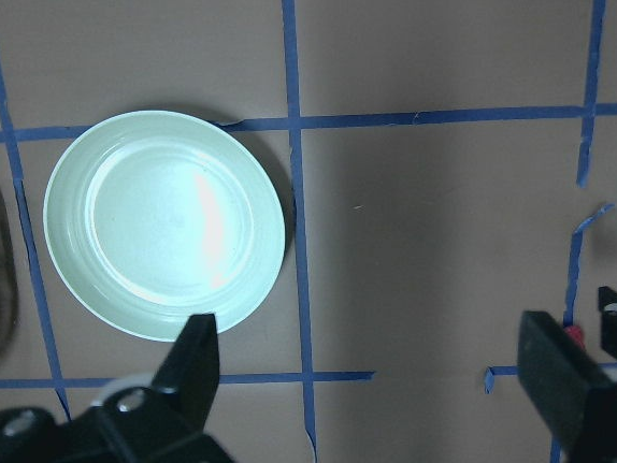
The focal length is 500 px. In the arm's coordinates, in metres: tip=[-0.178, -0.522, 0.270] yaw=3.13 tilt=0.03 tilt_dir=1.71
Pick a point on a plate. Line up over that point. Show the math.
Plate: pixel (163, 221)
Spot straight below the gripper: (350, 175)
Offset right in the picture ~ -0.159 m
Offset up in the picture ~ -0.037 m
Picture right, in the arm's axes = (cos(yaw), sin(yaw)) = (cos(3.13), sin(3.13)) = (-1.000, 0.012)
Picture up, in the arm's axes = (-sin(yaw), cos(yaw)) = (-0.012, -1.000)
Move = offset right * picture right + offset up * picture up = -0.159 * (-1.000, 0.012) + (-0.037) * (-0.012, -1.000) = (0.159, 0.035) m
Goal = tip + move = (-0.178, -0.522) + (0.159, 0.035) = (-0.019, -0.487) m
Length of the move = sqrt(0.159**2 + 0.035**2) = 0.163 m
Lined up to begin with (within 0.02 m)? 0.163 >= 0.02, so no
